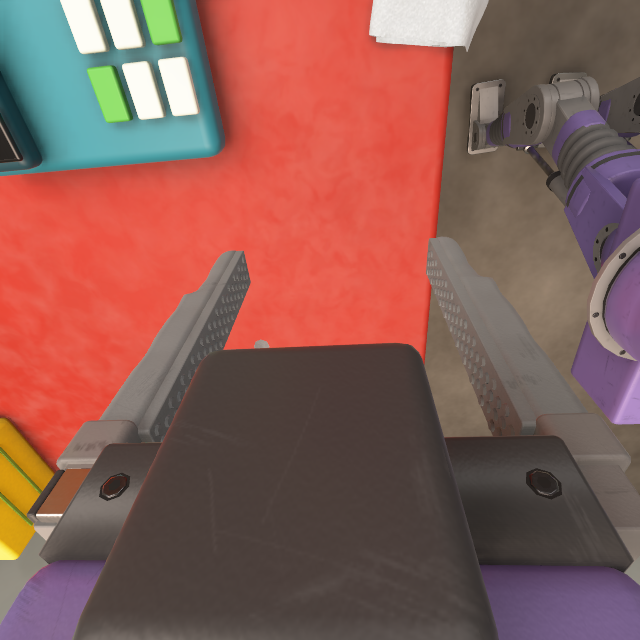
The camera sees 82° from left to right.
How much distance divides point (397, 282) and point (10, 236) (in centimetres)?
52.5

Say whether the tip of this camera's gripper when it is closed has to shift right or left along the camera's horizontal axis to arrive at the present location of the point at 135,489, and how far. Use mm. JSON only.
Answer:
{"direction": "left", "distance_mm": 37}

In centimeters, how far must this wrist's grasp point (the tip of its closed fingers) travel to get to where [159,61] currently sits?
30.0

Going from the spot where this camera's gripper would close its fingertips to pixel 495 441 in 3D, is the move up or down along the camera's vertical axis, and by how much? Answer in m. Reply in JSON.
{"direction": "down", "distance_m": 0.047}

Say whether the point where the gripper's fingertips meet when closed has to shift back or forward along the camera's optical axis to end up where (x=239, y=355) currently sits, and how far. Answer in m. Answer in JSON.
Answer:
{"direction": "back", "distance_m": 0.115}

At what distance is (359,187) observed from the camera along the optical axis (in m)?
0.434

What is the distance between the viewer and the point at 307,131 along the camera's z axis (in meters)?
0.403

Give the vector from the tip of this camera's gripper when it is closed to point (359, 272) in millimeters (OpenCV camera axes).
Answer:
(47, -38, 332)

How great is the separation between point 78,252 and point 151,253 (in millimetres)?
102

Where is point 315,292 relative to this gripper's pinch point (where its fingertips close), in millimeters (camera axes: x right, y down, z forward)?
(-13, -12, 354)

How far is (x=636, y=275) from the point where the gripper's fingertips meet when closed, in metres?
0.301

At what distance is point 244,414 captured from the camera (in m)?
0.042

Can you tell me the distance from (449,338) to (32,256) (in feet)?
4.435

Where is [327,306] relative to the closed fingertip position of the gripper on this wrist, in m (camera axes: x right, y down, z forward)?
(0.004, 0.007, 0.366)

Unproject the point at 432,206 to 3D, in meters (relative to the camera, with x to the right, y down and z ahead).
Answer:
(0.136, -0.137, 0.443)

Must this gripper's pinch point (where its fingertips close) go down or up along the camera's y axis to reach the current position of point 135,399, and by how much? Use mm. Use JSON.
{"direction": "down", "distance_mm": 46}

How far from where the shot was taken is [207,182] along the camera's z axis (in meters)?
0.440

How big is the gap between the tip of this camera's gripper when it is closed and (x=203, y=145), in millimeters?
286

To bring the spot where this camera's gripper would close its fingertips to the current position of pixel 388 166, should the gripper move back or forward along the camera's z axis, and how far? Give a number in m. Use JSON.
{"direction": "forward", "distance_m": 0.253}

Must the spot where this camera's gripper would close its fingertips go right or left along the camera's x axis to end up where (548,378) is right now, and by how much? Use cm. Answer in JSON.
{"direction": "right", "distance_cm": 4.6}
